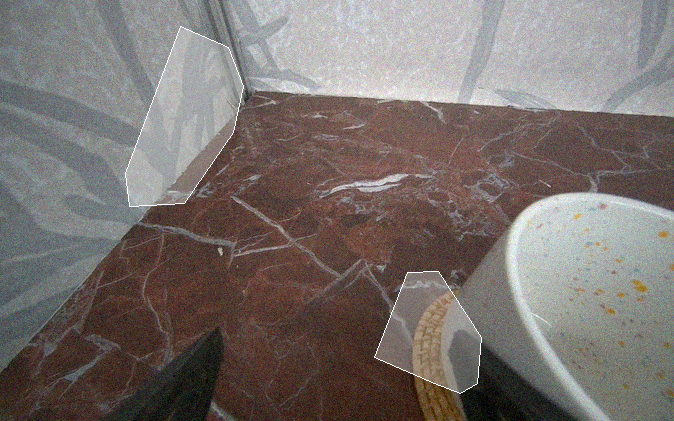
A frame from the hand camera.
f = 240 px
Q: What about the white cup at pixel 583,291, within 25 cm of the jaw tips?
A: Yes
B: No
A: A: Yes
